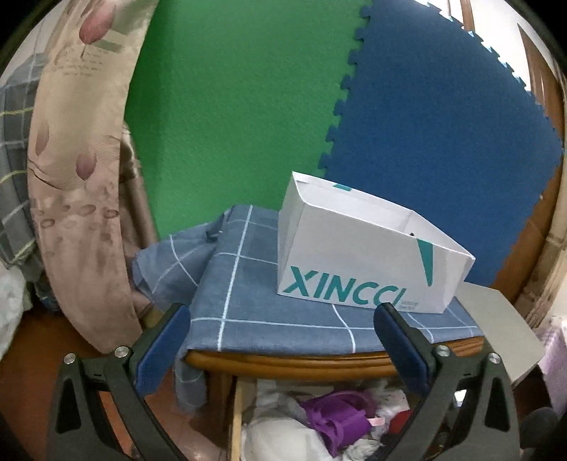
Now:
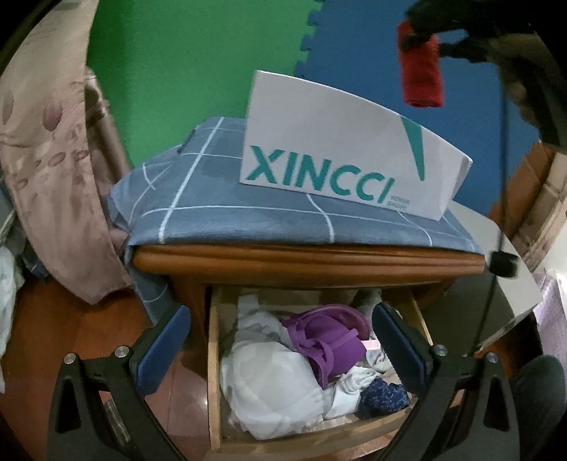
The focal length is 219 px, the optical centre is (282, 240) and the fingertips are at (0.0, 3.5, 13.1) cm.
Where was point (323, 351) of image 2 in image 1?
[334, 428]
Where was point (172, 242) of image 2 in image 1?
[226, 352]
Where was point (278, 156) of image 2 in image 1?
[313, 276]
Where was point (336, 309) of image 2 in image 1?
[348, 394]
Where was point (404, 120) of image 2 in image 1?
[419, 241]
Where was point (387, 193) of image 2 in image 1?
[399, 299]
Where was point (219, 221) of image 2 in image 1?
[266, 337]
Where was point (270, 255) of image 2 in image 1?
[304, 364]
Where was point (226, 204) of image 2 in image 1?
[269, 320]
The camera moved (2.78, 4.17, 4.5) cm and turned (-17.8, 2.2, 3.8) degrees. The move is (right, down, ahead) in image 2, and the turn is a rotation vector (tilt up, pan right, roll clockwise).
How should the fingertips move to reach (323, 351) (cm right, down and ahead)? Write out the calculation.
Same point in image 1: (334, 428)
Lens distortion: too large to triangulate
Estimated depth ≈ 23.4 cm
Right of the camera ≈ 4.9 cm
Down from the camera ≈ 13.2 cm
Offset = (right, down, depth) - fingertips = (4.9, 13.2, 23.4) - (0.0, 3.5, 13.1) = (4.9, 9.7, 10.3) cm
Between the fingers? no
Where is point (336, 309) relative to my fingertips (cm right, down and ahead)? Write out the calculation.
Same point in image 1: (348, 394)
Lens distortion: too large to triangulate
Estimated depth ≈ 26.1 cm
Right of the camera ≈ 6.9 cm
Down from the camera ≈ 8.6 cm
Offset = (right, down, depth) - fingertips = (6.9, 8.6, 26.1) - (0.0, 3.5, 13.1) = (6.9, 5.1, 13.0) cm
Between the fingers? no
